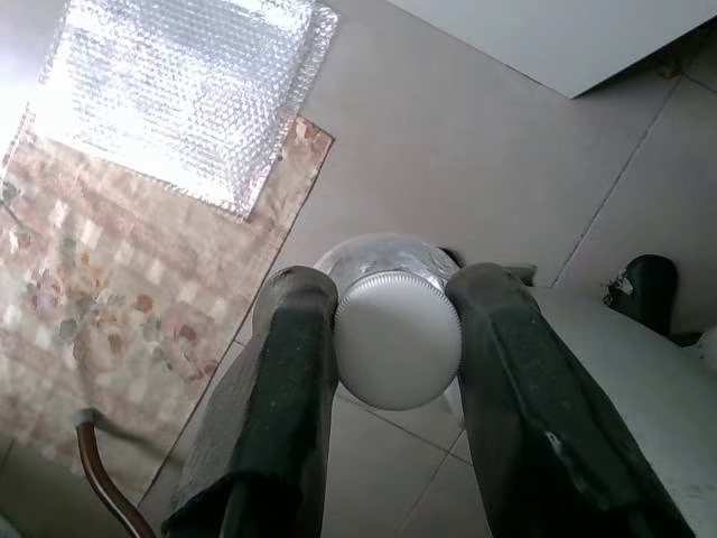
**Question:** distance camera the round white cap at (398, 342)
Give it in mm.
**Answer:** 89 mm.

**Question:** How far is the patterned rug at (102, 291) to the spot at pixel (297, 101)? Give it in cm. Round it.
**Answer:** 39 cm.

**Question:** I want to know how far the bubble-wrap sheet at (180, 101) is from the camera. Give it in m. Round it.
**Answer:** 0.58 m.

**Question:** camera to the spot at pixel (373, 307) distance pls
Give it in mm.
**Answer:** 89 mm.

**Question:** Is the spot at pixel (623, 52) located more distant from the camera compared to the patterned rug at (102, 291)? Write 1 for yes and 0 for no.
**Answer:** 0

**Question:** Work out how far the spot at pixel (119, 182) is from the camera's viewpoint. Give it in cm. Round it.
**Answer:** 62 cm.

